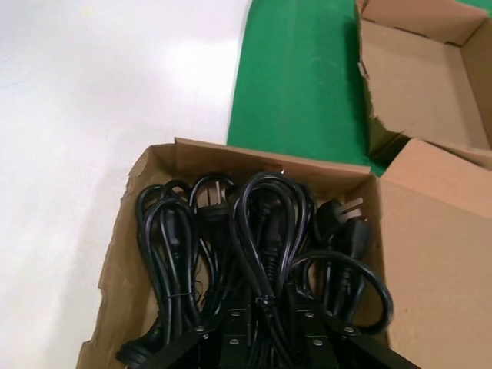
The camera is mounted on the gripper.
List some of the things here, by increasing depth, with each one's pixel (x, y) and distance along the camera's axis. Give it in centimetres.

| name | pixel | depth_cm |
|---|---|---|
| brown cardboard box | [430, 214] | 28.5 |
| brown cardboard box | [425, 65] | 43.2 |

